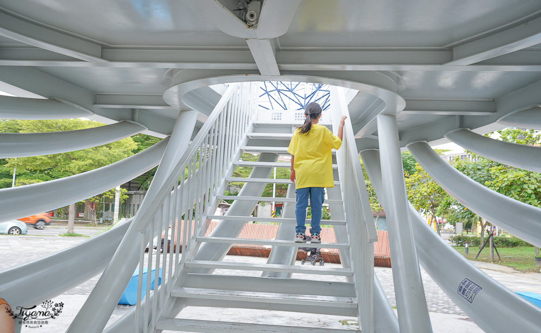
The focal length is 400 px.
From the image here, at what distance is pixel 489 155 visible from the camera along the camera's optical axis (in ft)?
20.8

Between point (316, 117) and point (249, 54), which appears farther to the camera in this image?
point (316, 117)

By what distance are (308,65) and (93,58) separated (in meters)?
2.50

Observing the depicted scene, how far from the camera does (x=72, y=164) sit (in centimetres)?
2741

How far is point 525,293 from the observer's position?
9.57 m

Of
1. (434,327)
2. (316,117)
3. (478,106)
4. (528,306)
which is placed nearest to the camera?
(528,306)

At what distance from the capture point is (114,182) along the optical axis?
715 centimetres

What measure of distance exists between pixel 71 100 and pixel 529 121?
6.95 metres

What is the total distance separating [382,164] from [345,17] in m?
2.69

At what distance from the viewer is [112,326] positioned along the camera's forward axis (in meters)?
4.68

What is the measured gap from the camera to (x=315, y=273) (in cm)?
481

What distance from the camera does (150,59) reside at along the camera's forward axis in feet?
15.5

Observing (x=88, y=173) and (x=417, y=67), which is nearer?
(x=417, y=67)

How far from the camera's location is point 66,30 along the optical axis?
4395mm

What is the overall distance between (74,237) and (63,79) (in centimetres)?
2441

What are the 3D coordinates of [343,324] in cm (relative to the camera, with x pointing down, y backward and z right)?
(384, -965, 178)

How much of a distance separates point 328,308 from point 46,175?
33003 mm

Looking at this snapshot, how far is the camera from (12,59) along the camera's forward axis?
479 centimetres

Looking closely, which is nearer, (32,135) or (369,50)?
(369,50)

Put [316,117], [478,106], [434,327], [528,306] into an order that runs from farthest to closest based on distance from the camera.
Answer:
[434,327] → [478,106] → [316,117] → [528,306]

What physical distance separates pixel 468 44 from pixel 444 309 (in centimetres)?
958

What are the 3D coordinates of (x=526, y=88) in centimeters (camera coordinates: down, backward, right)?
(-111, -566, 365)

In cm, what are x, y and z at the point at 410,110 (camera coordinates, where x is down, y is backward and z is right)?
(-91, -648, 229)
